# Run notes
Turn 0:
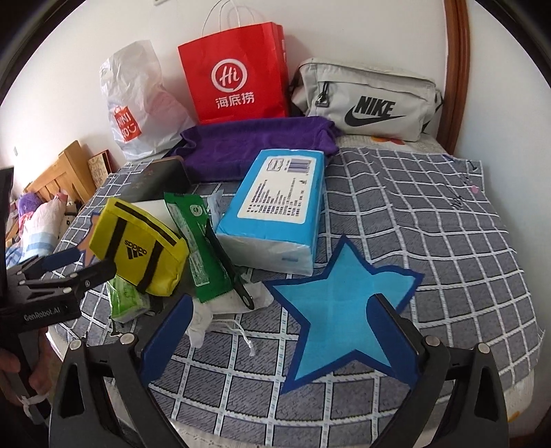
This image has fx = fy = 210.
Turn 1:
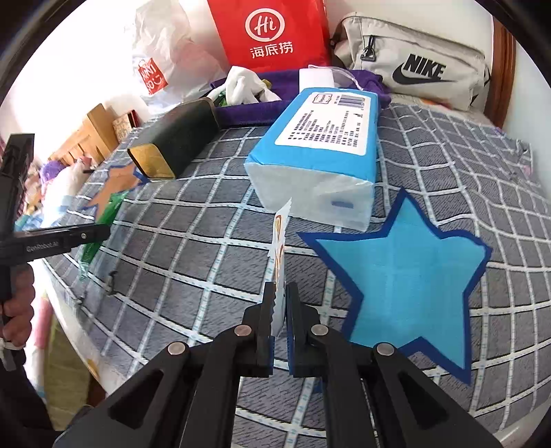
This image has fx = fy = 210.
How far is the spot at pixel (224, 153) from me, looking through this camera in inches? 10.0
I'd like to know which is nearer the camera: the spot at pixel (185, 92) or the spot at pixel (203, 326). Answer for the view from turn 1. spot at pixel (203, 326)
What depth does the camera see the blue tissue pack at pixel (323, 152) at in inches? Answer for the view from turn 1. 5.0
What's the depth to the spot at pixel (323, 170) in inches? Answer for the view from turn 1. 4.8
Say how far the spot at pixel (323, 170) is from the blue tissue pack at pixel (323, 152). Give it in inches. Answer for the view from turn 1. 0.6
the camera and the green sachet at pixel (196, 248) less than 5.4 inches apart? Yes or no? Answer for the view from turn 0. No.
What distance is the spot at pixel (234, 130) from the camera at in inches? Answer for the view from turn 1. 11.2
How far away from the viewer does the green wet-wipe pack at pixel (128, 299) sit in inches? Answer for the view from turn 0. 6.7
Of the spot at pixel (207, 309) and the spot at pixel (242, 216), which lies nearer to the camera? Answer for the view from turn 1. spot at pixel (207, 309)
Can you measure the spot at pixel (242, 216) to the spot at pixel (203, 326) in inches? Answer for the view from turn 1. 3.8
